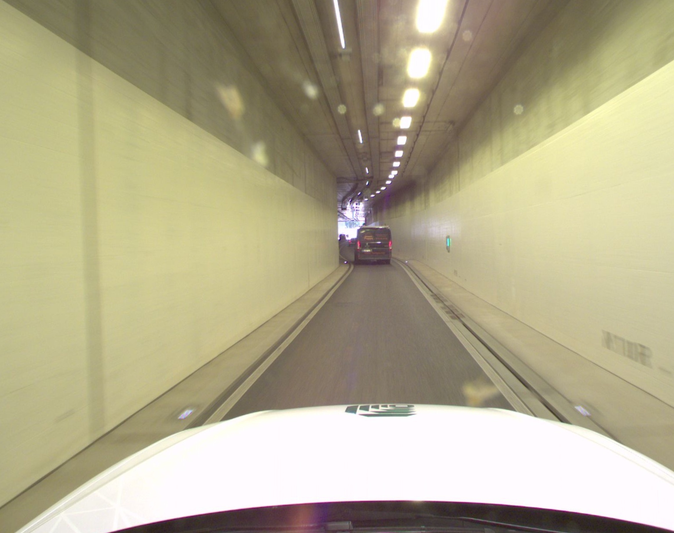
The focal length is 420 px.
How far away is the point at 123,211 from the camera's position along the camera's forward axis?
3941 mm

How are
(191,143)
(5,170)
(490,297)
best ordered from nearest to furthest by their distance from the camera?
(5,170)
(191,143)
(490,297)

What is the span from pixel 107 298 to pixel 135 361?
72cm

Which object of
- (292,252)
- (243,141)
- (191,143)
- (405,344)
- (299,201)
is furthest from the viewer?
(299,201)

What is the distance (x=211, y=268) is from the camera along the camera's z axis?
592 centimetres

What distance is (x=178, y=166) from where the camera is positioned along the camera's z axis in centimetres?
504

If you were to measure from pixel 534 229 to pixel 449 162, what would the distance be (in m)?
8.41

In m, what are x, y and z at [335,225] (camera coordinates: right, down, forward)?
(0.05, -2.14, 21.98)

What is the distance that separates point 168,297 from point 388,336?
11.9 feet

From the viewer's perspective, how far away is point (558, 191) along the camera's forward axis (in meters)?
5.73

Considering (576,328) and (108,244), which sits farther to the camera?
(576,328)

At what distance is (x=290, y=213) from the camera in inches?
437

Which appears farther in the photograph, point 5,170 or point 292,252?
point 292,252

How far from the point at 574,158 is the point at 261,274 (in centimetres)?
570

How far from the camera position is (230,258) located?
662 centimetres

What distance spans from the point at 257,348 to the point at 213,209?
2.07 m

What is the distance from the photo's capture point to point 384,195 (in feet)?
124

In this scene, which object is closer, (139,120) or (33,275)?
(33,275)

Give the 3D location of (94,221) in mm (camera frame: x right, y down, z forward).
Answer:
(-1940, -370, 3591)

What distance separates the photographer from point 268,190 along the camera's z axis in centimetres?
892

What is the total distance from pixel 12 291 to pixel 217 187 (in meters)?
3.61

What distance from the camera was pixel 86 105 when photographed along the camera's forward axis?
11.4 feet

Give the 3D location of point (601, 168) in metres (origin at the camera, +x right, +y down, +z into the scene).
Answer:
(3.04, -1.10, 4.52)
